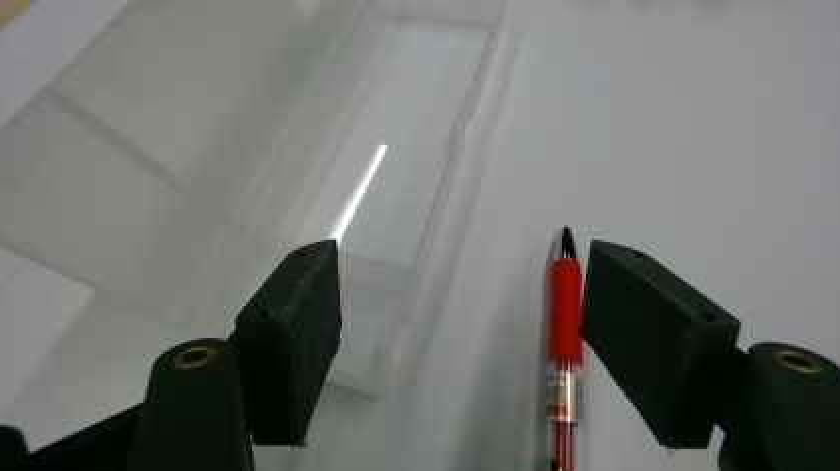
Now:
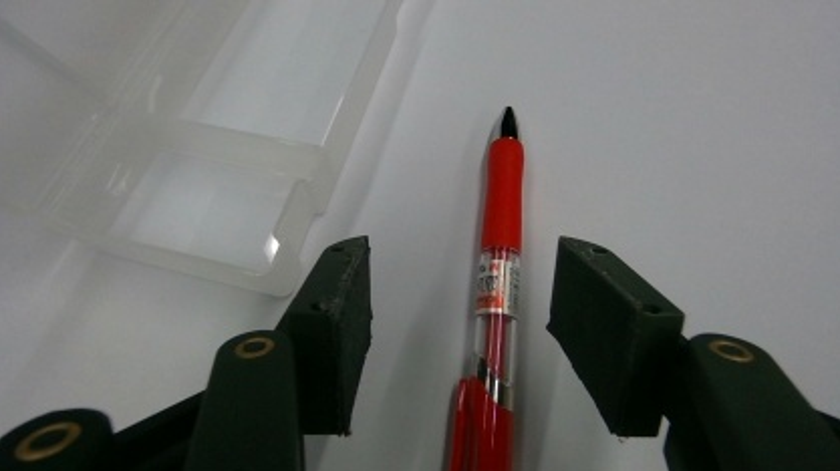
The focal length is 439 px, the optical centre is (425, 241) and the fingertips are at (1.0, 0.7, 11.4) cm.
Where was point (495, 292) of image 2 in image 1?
[563, 402]
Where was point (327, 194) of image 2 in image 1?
[412, 303]
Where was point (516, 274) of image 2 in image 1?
[580, 384]
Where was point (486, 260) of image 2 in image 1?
[553, 371]
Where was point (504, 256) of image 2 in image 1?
[569, 369]
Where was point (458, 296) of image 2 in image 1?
[528, 406]
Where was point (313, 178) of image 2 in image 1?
[402, 290]
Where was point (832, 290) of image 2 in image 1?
out of view
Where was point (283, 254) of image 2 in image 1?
[381, 361]
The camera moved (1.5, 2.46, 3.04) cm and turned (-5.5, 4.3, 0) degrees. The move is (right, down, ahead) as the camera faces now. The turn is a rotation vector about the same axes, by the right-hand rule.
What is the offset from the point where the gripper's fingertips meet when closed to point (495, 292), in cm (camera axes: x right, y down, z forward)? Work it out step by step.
In image 1: (563, 402)
Lens distortion: small
Corrected for the turn = (563, 402) rotated by (5.5, -4.3, 0) degrees = (524, 353)
Parallax in y = 353 - 292 = 61 px
Pixels from centre = 353 - 241 = 112 px
Depth = (focal length * move down - pixels from centre * move ahead) / parallax = (439 * 2.46 - 112 * 3.04) / 61 = (1079.94 - 340.48) / 61 = 739.46 / 61 = 12.1 cm
Right of the camera = (x - centre x) * depth / focal length = (495 - 425) * 12.1 / 439 = 1.9 cm
Down from the camera = (y - centre y) * depth / focal length = (292 - 241) * 12.1 / 439 = 1.4 cm
Offset = (right, down, depth) - fingertips = (1.9, 1.4, 12.1) - (1.0, 0.7, 11.4) = (0.9, 0.7, 0.7) cm
Between the fingers? maybe
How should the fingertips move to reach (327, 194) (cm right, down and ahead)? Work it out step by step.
In image 1: (412, 303)
Lens distortion: small
Corrected for the turn = (412, 303) rotated by (5.5, -4.3, 0) degrees = (379, 261)
Parallax in y = 261 - 194 = 67 px
Pixels from centre = 261 - 241 = 20 px
Depth = (focal length * move down - pixels from centre * move ahead) / parallax = (439 * 2.46 - 20 * 3.04) / 67 = (1079.94 - 60.8) / 67 = 1019.14 / 67 = 15.2 cm
Right of the camera = (x - centre x) * depth / focal length = (327 - 425) * 15.2 / 439 = -3.4 cm
Down from the camera = (y - centre y) * depth / focal length = (194 - 241) * 15.2 / 439 = -1.6 cm
Offset = (right, down, depth) - fingertips = (-3.4, -1.6, 15.2) - (1.0, 0.7, 11.4) = (-4.4, -2.3, 3.8) cm
Between the fingers? no
